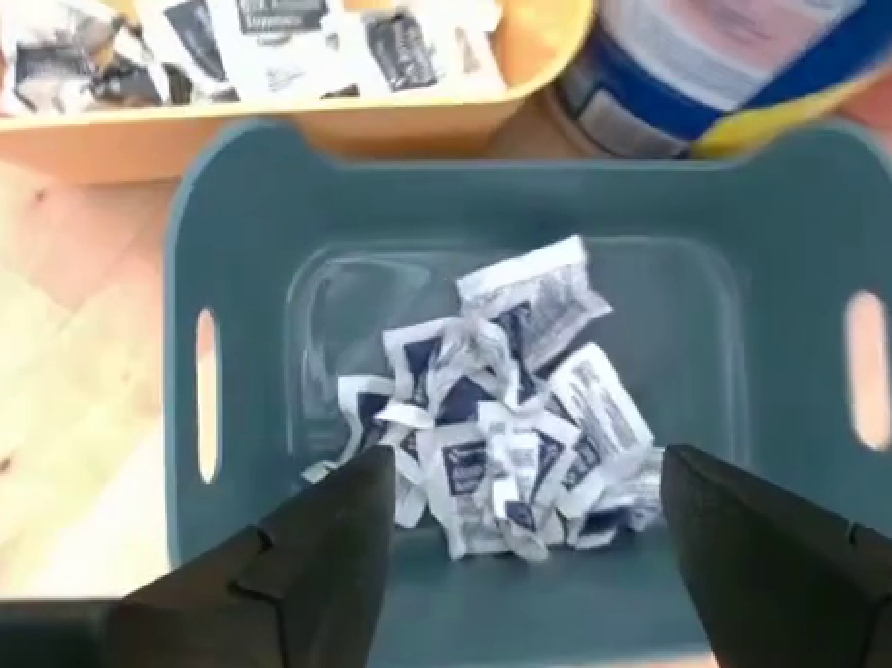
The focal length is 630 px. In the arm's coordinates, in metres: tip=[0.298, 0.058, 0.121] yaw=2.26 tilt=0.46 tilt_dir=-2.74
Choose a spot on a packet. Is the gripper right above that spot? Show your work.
Packet: pixel (529, 292)
Spot straight below the gripper: (456, 439)
Error right in the image ≈ 0.026 m
Error up in the image ≈ 0.051 m
Image right, in the arm's axes = (cos(yaw), sin(yaw)) = (cos(2.26), sin(2.26)) = (-0.636, 0.772)
Image up, in the arm's axes = (-sin(yaw), cos(yaw)) = (-0.772, -0.636)
Move = error right × image right + error up × image up = 0.026 × (-0.636, 0.772) + 0.051 × (-0.772, -0.636) = (-0.056, -0.012) m
Target = tip + move = (0.298, 0.058) + (-0.056, -0.012) = (0.242, 0.046) m
Length of the move = √((-0.056)² + (-0.012)²) = 0.057 m
Lined up (within 0.02 m)? 0.057 ≥ 0.02, so no
